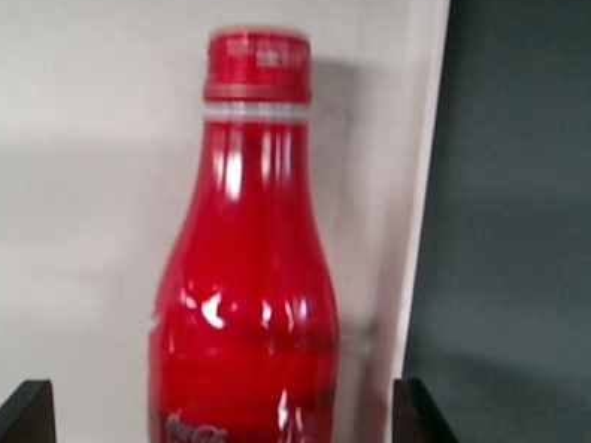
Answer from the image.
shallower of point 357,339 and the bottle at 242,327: bottle at 242,327
